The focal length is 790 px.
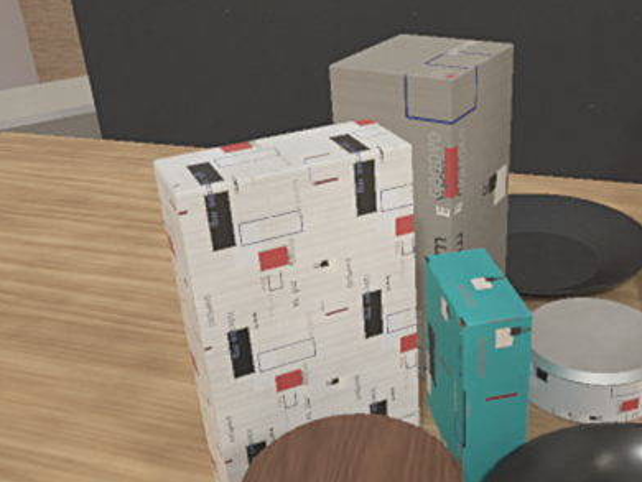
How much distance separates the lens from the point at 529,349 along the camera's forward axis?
35.5cm

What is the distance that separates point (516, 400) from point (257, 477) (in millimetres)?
161

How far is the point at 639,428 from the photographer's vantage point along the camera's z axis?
370mm

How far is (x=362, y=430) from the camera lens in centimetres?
26.7

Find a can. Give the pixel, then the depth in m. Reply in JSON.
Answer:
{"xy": [596, 361], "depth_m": 0.413}

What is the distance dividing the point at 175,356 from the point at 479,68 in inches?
10.37

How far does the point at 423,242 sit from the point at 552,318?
0.10m

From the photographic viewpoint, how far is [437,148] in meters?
0.39

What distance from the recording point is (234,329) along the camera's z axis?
0.30m

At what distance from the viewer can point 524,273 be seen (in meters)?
0.56

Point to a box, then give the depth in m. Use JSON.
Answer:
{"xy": [476, 359], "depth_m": 0.352}

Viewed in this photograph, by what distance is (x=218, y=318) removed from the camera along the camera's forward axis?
0.29m

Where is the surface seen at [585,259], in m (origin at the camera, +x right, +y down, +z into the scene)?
(0.195, 0.013, 0.575)

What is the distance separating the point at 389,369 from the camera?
13.24 inches

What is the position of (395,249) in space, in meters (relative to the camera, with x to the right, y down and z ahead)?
(0.030, 0.003, 0.313)
